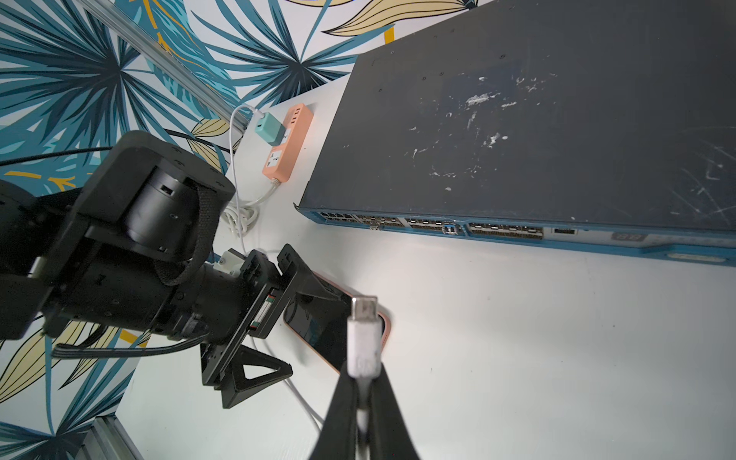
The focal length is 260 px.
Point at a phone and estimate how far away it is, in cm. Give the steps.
Position in the image: (315, 318)
Endpoints: (307, 344), (350, 295)
Size in the image = sqrt((350 - 307)^2 + (344 - 295)^2) = 65 px
Actual size ≈ 8.1 cm
Distance = focal length * actual size / size in the image = 260 * 8.1 / 65 = 32.4 cm
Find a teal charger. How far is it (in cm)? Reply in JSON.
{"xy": [269, 128], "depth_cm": 49.1}
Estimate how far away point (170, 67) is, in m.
0.639
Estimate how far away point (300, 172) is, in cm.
49.4
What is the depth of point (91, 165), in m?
0.529
